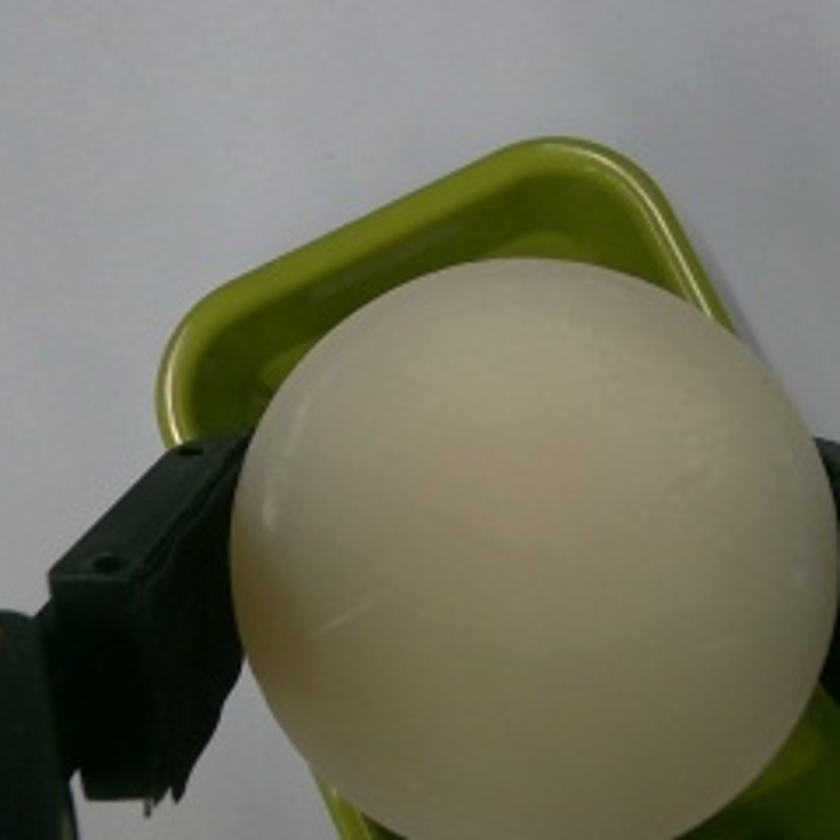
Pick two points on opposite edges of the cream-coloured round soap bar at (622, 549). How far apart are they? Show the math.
Actual size ≈ 6.3 cm
Opposite edges: (232, 549), (834, 549)
Size in the image = 834 − 232 = 602 px
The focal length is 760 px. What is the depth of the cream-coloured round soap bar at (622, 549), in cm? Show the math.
Depth = focal length × actual size ÷ size in the image = 760 × 6.3 ÷ 602 = 8.0 cm
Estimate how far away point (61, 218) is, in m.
0.17
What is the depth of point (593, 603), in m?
0.07
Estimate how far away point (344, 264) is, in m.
0.13
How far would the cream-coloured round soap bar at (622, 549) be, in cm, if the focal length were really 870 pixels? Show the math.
Depth = focal length × actual size ÷ size in the image = 870 × 6.3 ÷ 602 = 9.1 cm
